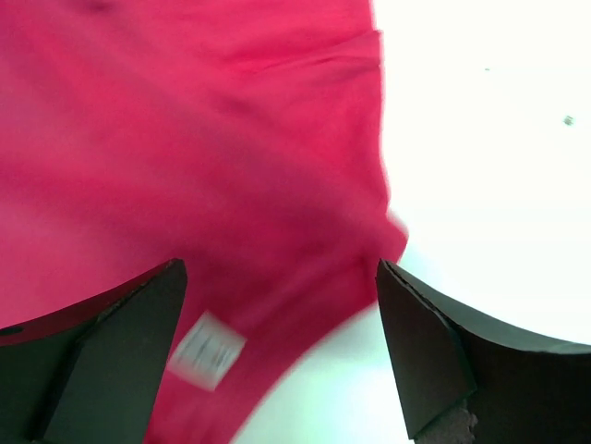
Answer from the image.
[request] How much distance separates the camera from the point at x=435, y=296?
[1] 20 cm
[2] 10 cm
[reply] 2
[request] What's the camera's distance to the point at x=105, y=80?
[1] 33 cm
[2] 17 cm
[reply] 2
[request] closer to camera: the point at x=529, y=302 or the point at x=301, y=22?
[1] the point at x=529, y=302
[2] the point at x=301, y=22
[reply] 2
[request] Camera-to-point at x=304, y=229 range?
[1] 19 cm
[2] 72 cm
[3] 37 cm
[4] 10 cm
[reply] 1
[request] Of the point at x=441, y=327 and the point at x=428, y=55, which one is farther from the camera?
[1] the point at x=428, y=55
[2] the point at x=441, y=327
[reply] 1
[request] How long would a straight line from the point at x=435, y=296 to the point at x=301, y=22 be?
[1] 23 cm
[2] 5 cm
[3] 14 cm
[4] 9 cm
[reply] 3
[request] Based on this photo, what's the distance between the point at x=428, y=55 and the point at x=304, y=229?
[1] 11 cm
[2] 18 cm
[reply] 1
